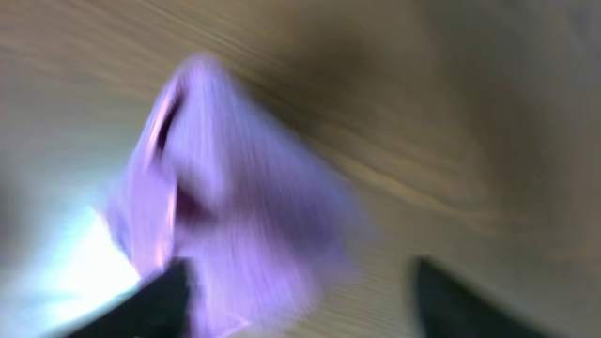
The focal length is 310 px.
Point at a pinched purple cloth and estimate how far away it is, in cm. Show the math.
Position in the image: (194, 198)
Edges: (141, 139), (315, 303)
Apparent span = √((315 − 141)² + (303 − 139)²) = 239 px
True span ≈ 24.4 cm
Distance = focal length × true span ÷ apparent span = 310 × 24.4 ÷ 239 = 31.6 cm
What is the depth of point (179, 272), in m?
0.081
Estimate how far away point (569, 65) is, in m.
0.349
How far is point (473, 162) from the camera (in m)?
0.341
